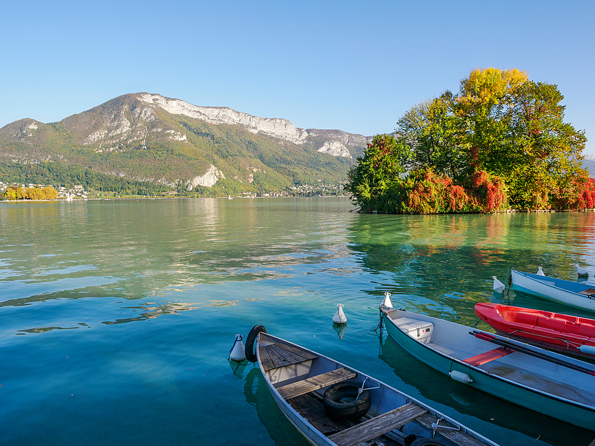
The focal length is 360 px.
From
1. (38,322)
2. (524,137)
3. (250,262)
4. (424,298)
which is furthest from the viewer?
(524,137)

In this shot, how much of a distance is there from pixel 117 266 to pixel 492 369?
1984 centimetres

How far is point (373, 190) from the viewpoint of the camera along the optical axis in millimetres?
64562

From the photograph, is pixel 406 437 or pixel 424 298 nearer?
pixel 406 437

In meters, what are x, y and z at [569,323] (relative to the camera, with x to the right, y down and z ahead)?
(6.92, 2.56, 9.22)

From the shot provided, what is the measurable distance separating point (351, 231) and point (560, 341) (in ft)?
102

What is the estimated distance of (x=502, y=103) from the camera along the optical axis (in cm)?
6262

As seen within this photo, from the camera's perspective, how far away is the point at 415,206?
60438 mm

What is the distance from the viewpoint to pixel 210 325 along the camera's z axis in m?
11.8

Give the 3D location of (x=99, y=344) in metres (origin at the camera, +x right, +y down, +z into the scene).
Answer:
(-5.68, 3.49, 10.38)

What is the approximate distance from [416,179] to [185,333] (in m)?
57.2

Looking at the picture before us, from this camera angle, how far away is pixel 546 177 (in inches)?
2354

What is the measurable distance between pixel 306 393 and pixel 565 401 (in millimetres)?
4402

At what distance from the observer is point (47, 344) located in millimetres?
10453

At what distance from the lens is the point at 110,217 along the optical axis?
62.4m

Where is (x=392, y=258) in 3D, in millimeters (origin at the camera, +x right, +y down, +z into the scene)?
(6053, 2296, 23062)

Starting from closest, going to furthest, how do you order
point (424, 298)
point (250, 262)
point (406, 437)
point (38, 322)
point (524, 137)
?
point (406, 437), point (38, 322), point (424, 298), point (250, 262), point (524, 137)

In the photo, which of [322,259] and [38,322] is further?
[322,259]

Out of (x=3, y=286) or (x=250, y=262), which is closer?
(x=3, y=286)

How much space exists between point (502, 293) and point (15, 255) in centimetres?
2966

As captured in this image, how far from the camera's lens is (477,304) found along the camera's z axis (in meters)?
10.7

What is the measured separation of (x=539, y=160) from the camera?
2329 inches

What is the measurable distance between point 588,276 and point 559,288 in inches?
192
